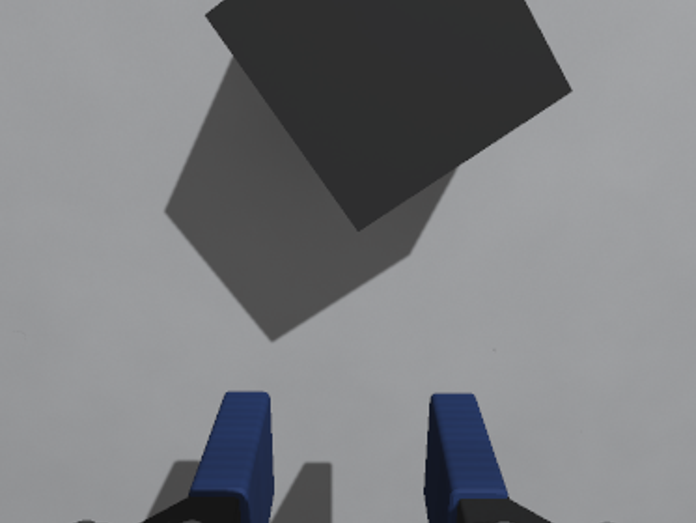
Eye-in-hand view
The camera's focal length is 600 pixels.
1. Camera-to-block seen at [390, 51] range?
11 cm
2. i need the depth for the spot at pixel [68, 380]
19 cm
3. Determine the distance from the spot at pixel [663, 150] to the block seen at [390, 51].
10 cm
4. please estimate depth for the spot at pixel [663, 150]
17 cm
